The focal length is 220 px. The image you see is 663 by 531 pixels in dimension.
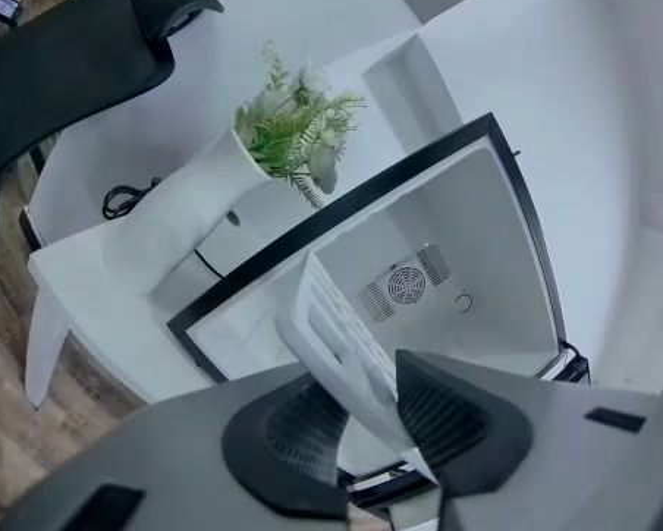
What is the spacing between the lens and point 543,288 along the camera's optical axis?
0.209m

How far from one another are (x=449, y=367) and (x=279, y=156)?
0.718ft

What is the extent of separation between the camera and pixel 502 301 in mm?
327

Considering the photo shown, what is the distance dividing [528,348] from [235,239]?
2.232ft

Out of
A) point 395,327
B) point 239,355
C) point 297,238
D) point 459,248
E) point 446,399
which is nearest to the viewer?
point 446,399

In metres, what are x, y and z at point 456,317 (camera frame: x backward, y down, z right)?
(-0.439, 0.122, 0.274)

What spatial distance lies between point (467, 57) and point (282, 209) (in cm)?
66.6

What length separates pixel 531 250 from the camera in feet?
0.649

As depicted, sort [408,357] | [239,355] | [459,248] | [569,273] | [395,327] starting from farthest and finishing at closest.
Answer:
[569,273]
[395,327]
[459,248]
[239,355]
[408,357]

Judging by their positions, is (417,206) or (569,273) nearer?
(417,206)

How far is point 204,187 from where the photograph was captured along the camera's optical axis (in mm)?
202

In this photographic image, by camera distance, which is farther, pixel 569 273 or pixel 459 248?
pixel 569 273

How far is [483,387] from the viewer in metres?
0.062

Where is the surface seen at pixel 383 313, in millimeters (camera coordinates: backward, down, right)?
(-444, 100, 105)

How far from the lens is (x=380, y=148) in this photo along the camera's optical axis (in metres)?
0.602

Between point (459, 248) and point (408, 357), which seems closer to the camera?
point (408, 357)

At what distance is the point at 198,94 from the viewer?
384 mm

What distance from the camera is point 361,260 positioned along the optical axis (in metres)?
0.416

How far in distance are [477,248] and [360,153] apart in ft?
1.496

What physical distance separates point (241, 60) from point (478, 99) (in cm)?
60.4

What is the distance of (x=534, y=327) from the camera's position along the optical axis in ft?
0.870

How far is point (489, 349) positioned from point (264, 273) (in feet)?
1.340

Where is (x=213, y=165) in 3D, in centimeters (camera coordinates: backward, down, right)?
(-19.4, -9.3, -11.6)
